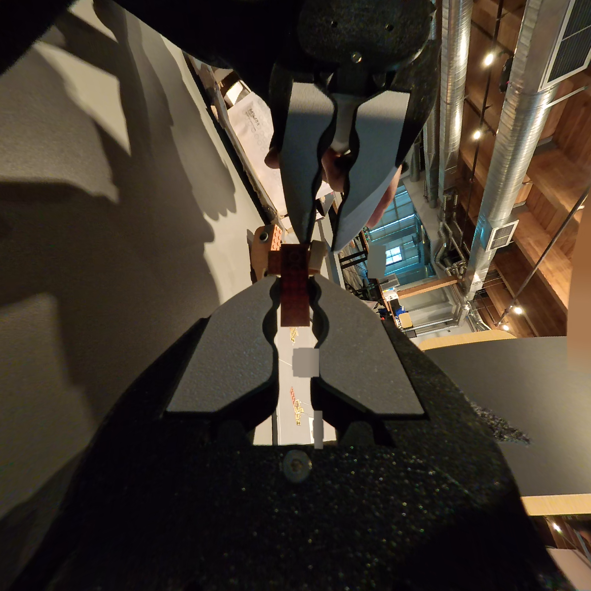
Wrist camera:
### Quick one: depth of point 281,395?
Around 10.2 inches.

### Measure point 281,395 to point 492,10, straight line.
Around 211.3 inches.

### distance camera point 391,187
Around 6.2 inches.

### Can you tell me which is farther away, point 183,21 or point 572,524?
Point 572,524.

